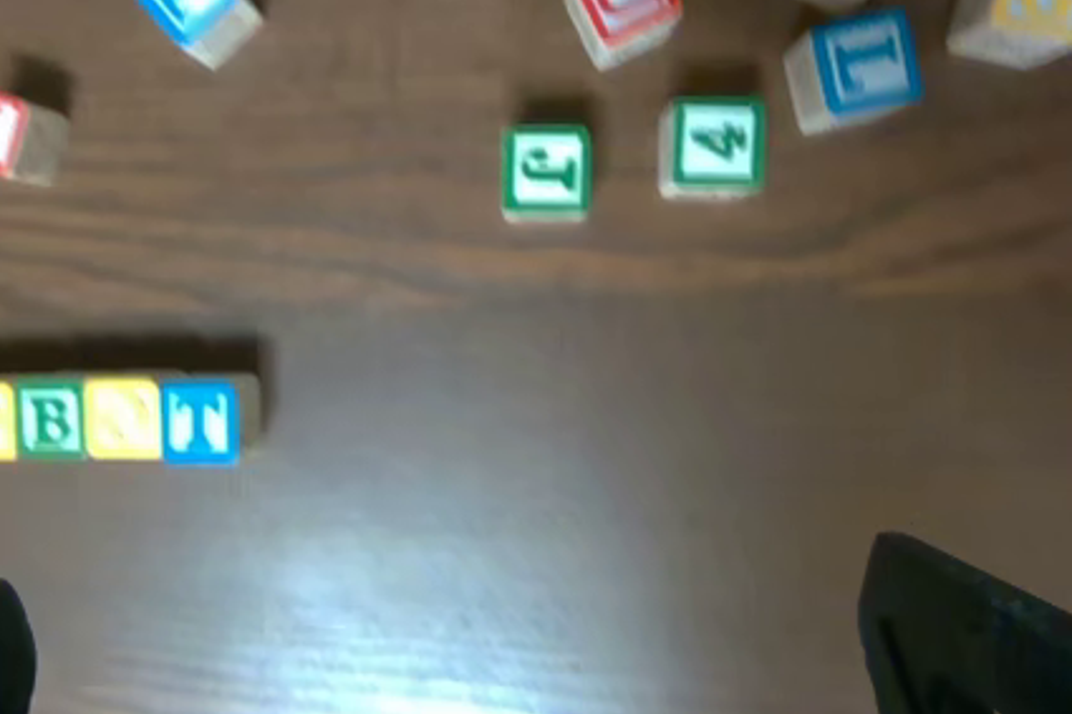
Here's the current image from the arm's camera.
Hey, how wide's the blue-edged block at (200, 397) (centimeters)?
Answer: 3.1
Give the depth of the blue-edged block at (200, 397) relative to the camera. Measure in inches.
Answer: 12.2
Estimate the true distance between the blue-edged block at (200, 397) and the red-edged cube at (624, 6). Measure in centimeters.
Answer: 20.7
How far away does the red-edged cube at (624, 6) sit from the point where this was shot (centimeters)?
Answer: 28.1
